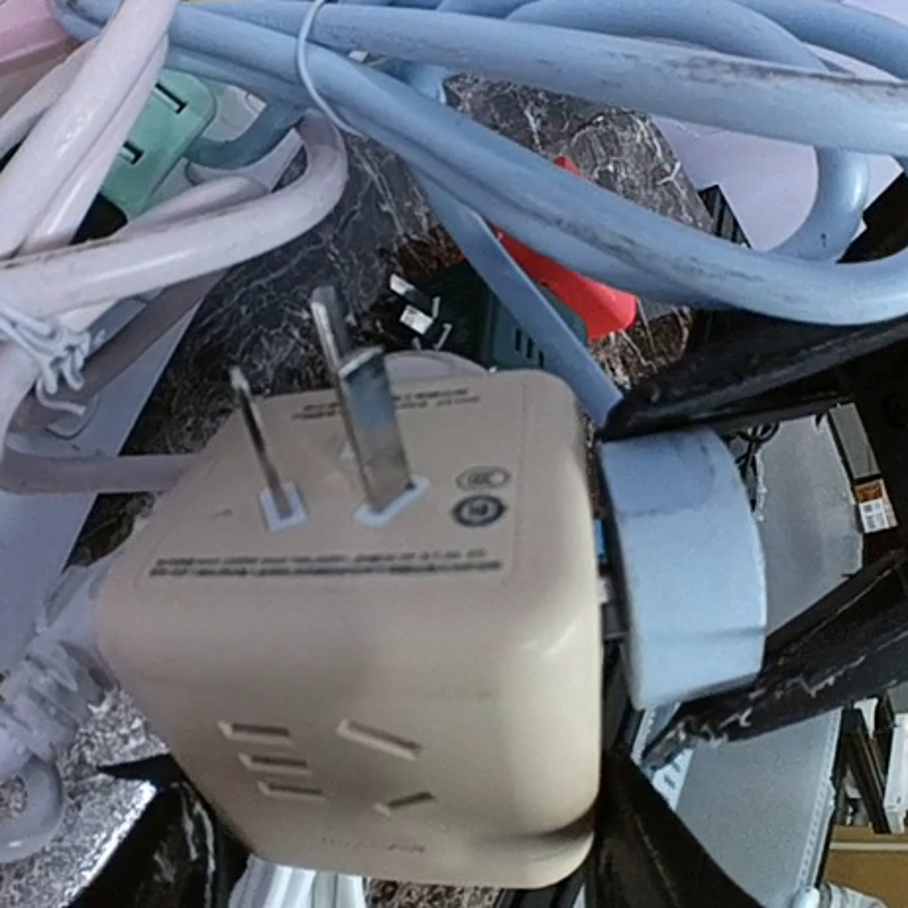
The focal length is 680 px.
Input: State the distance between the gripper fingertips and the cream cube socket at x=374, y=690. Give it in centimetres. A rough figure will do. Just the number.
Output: 4
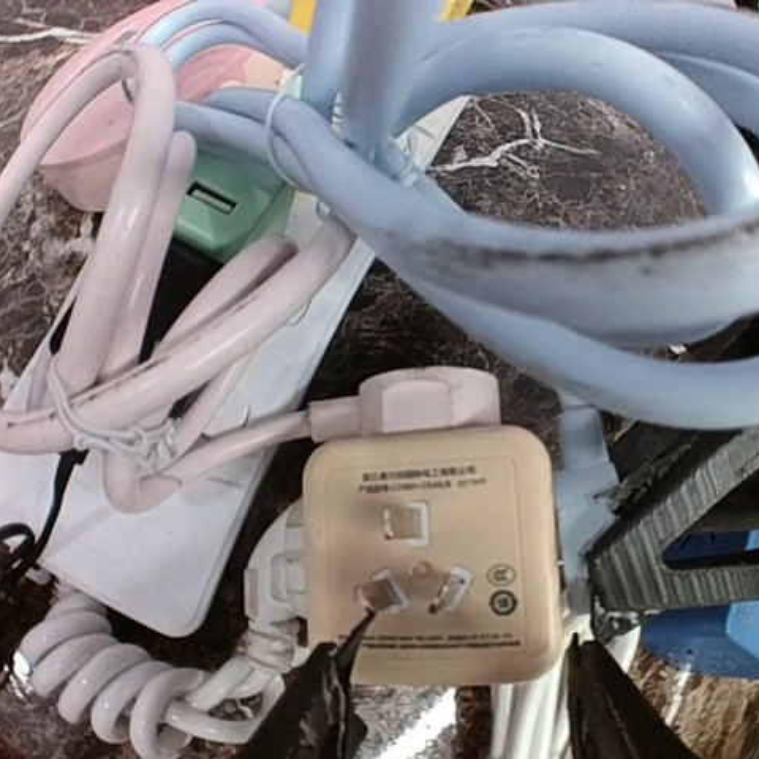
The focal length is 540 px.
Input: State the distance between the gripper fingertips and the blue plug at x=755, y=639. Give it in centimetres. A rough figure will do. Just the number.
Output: 12
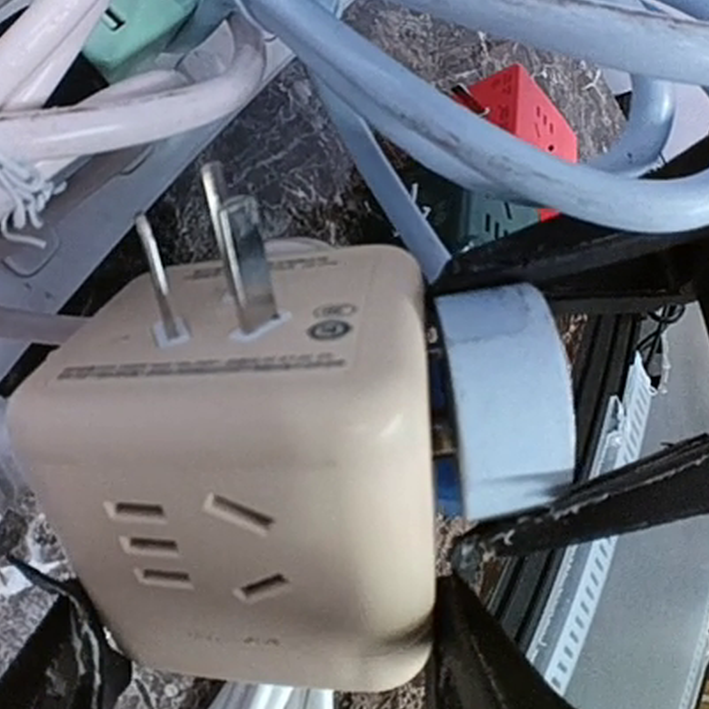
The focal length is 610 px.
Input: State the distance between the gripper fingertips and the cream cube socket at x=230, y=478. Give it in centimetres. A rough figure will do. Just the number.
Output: 4
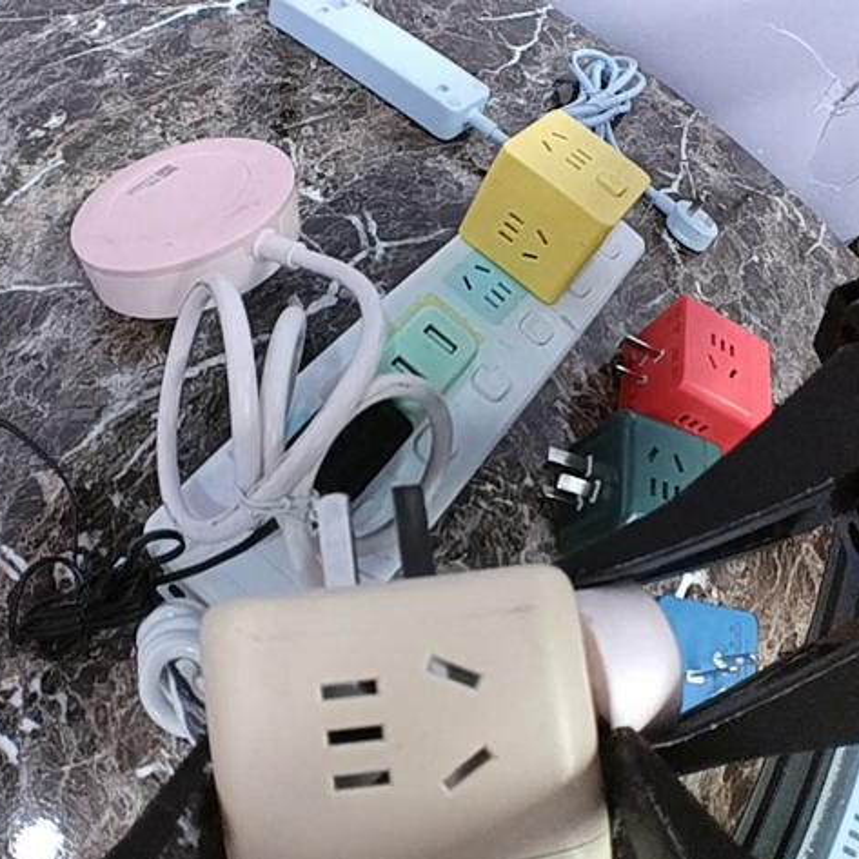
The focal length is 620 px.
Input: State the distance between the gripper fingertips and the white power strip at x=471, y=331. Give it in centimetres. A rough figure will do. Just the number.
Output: 19
